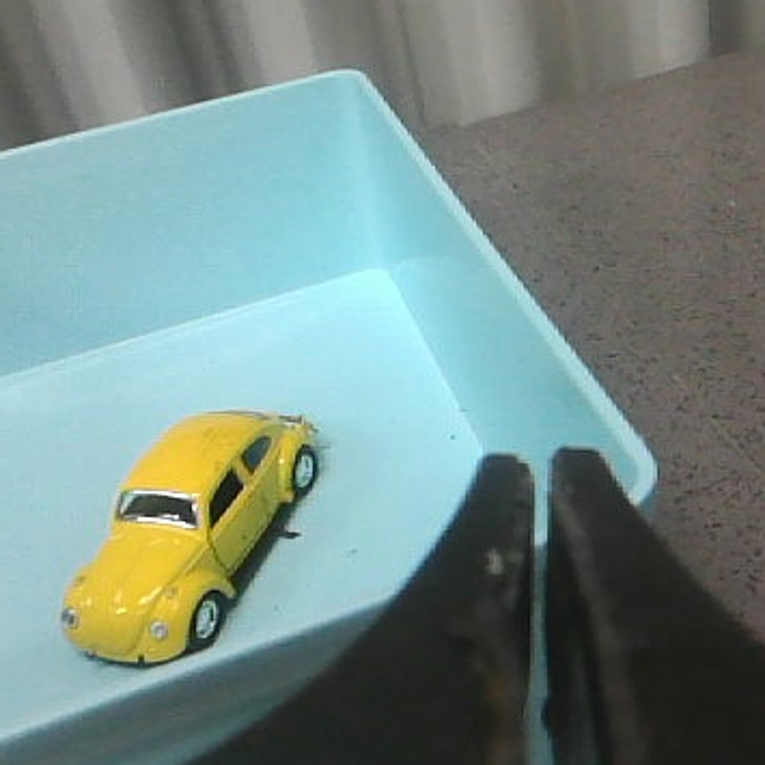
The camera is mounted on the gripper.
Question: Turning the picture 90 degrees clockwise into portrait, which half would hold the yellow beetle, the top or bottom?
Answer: top

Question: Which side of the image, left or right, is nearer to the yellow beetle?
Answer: left

